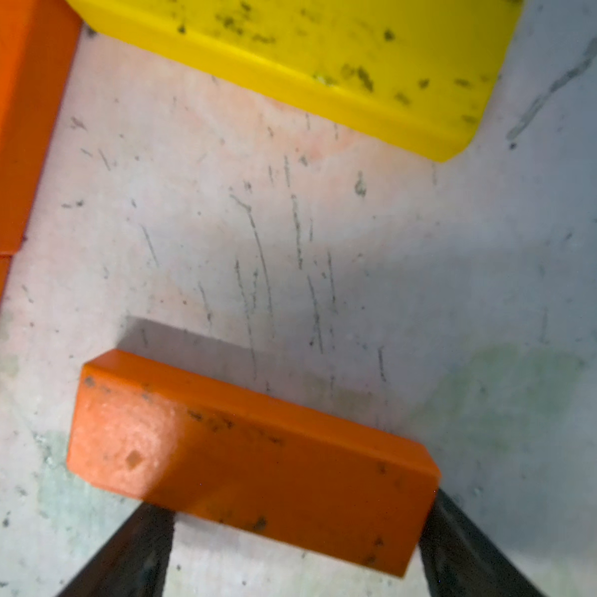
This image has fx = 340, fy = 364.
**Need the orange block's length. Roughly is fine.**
Best guess, 9 centimeters.

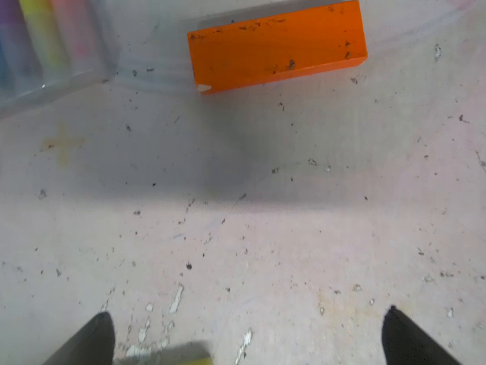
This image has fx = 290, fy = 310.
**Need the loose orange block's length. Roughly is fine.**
Best guess, 9 centimeters.

